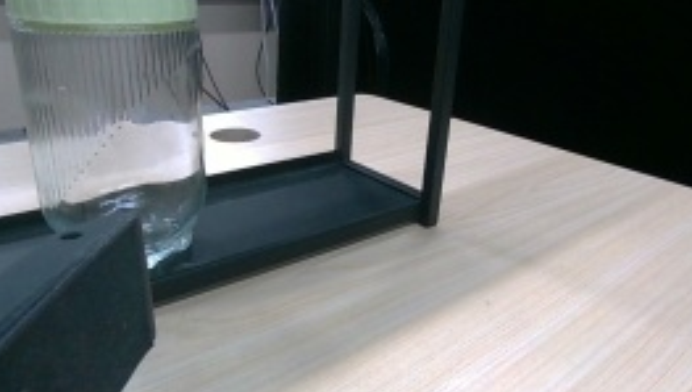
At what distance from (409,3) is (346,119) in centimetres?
96.4

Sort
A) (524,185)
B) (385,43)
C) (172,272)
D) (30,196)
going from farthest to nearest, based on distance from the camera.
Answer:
(385,43)
(524,185)
(30,196)
(172,272)

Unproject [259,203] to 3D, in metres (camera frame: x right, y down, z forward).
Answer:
(-0.056, 0.005, 0.380)

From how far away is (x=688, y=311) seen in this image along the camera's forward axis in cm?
30.4

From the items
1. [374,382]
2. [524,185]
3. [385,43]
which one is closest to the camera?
[374,382]

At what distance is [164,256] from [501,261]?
19.6 cm

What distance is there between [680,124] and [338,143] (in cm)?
61.6

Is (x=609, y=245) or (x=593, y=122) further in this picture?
(x=593, y=122)

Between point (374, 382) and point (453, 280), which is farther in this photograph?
point (453, 280)

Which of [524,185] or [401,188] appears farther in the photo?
[524,185]

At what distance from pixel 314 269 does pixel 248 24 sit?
1.630 metres

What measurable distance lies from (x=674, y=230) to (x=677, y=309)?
4.63 inches

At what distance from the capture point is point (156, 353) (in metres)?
0.260

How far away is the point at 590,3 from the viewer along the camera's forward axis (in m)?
0.887

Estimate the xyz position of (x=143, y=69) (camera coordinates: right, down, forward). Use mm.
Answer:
(-86, -54, 248)

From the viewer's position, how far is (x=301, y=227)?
352 mm

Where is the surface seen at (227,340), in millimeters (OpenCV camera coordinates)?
(-55, 67, 271)

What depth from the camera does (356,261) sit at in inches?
13.49

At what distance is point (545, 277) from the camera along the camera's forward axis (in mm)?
333

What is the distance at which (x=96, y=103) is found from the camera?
0.245 m

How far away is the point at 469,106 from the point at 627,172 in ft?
2.207

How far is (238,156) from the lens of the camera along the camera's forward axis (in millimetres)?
514

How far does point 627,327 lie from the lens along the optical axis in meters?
0.288
